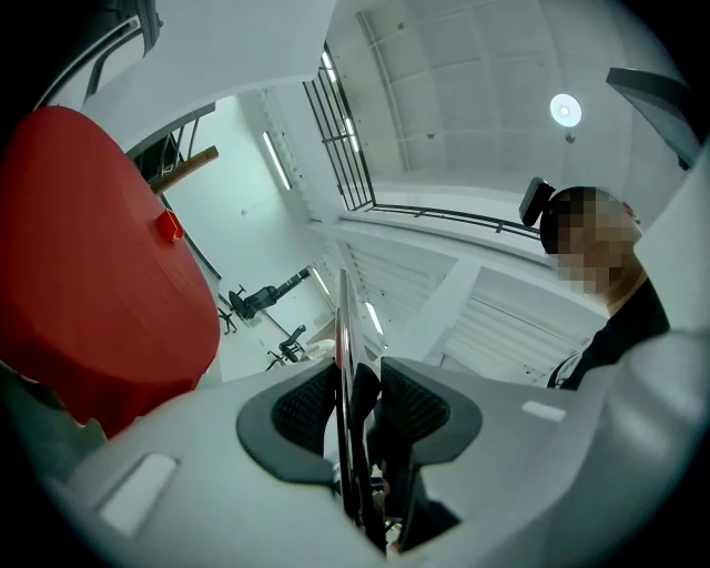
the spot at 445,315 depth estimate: 3.6 ft
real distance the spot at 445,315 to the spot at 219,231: 13.5 ft
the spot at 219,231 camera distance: 9.3 ft
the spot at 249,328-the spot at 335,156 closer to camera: the spot at 335,156
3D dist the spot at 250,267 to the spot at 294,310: 6.7 ft
